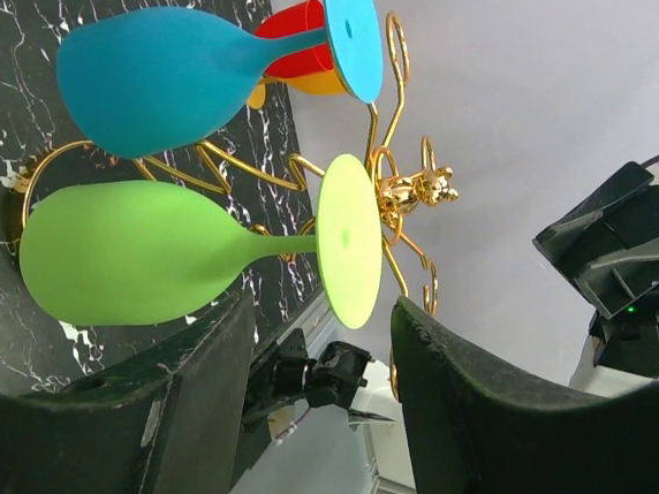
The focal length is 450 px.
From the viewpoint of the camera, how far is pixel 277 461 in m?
0.705

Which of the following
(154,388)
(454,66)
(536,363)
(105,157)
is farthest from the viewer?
(536,363)

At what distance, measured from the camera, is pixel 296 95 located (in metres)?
0.825

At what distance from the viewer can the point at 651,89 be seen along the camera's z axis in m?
0.625

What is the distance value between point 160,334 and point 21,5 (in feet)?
1.093

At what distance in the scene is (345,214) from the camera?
0.632ft

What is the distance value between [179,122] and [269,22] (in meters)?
0.346

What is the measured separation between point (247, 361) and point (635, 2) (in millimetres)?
733

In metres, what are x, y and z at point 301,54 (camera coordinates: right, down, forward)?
(-0.032, -0.221, 0.515)

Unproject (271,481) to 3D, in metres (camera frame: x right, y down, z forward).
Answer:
(-0.089, 0.360, 0.687)

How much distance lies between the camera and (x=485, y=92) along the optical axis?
71.1 cm

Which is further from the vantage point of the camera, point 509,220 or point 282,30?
point 509,220

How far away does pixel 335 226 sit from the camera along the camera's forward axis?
0.182 m

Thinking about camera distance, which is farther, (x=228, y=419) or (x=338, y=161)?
(x=338, y=161)

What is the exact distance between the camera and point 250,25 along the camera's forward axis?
2.281ft

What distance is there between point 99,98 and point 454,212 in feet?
2.137

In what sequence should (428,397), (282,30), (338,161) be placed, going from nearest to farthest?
(428,397)
(338,161)
(282,30)

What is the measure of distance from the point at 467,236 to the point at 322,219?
684mm

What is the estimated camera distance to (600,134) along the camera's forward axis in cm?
66.7

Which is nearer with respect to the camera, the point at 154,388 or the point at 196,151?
the point at 154,388

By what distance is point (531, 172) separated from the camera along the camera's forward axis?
72.5cm

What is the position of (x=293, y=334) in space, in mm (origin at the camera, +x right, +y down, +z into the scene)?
(-60, 146, 754)

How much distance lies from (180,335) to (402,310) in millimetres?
59
